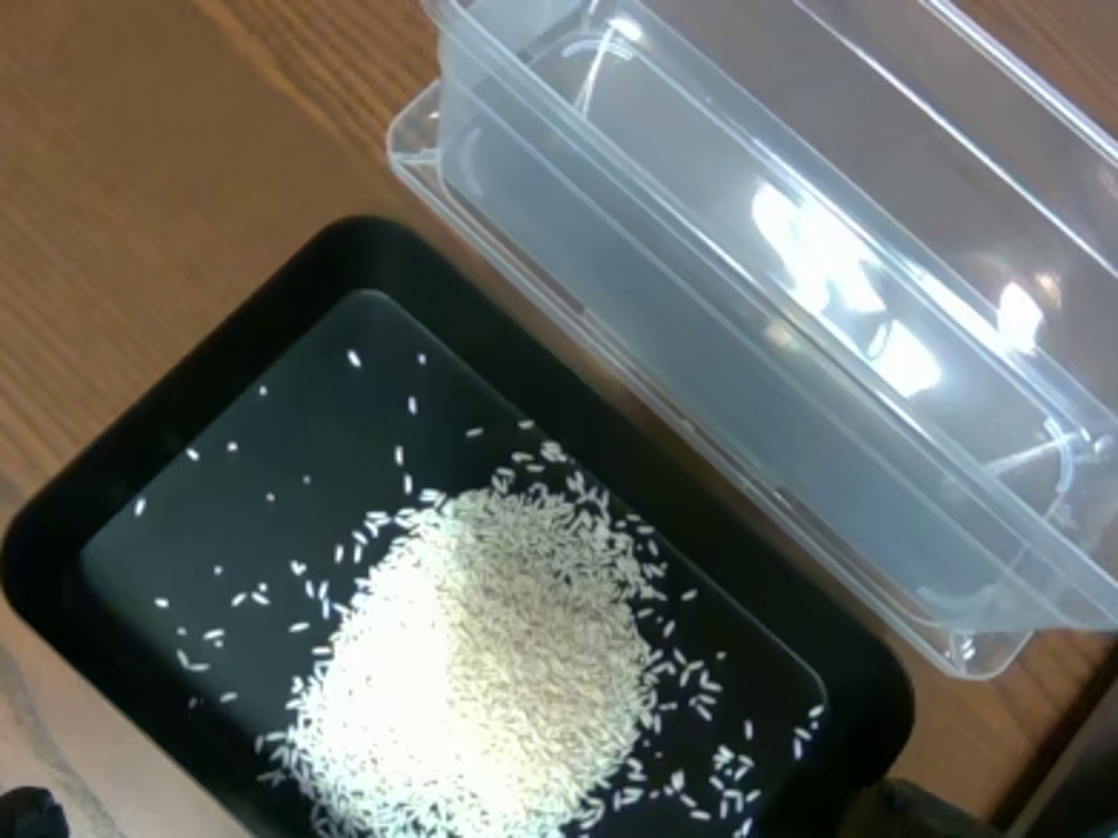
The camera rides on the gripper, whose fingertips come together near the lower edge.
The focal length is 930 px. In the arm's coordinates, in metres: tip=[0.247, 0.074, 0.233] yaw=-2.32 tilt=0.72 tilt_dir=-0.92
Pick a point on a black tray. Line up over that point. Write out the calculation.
Black tray: at (295, 387)
Going straight down, the gripper lands at: (348, 768)
Gap right in the image ~ -0.025 m
Gap up in the image ~ 0.140 m
Image right, in the arm's axes = (cos(yaw), sin(yaw)) = (cos(-2.32), sin(-2.32)) = (-0.681, -0.732)
Image up, in the arm's axes = (-sin(yaw), cos(yaw)) = (0.732, -0.681)
Move = gap right * image right + gap up * image up = -0.025 * (-0.681, -0.732) + 0.140 * (0.732, -0.681) = (0.120, -0.077) m
Goal = tip + move = (0.247, 0.074) + (0.120, -0.077) = (0.367, -0.003) m
Distance to move = sqrt(0.120**2 + (-0.077)**2) = 0.143 m
Lined up already (within 0.02 m)? 0.143 >= 0.02, so no
